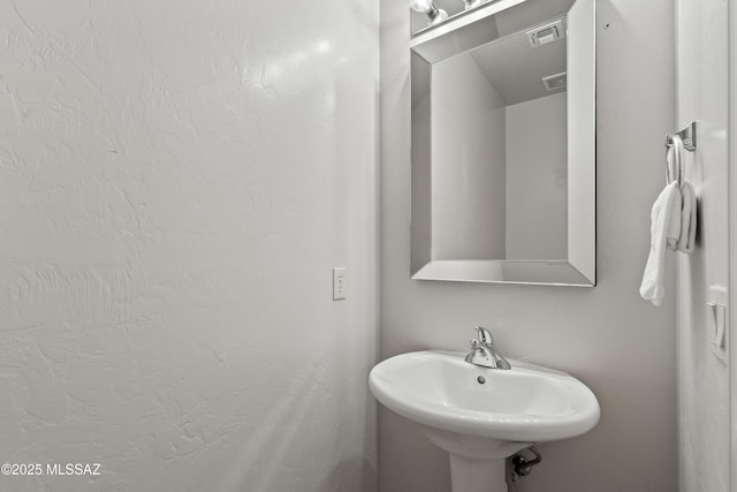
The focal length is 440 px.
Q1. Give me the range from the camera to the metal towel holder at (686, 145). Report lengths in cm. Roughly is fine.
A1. about 94 cm

